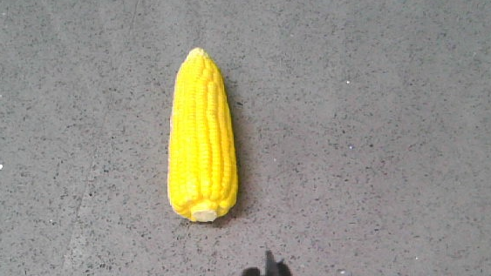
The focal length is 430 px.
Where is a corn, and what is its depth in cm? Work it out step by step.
Location: (203, 166)
Edges: (170, 134), (232, 134)
Apparent span = 232 - 170 = 62 px
Physical span ≈ 4.8 cm
Distance from the camera = focal length × physical span / apparent span = 430 × 4.8 / 62 = 33.3 cm
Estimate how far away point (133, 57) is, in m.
0.444
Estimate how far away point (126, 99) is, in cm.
40.8
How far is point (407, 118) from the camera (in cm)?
38.1
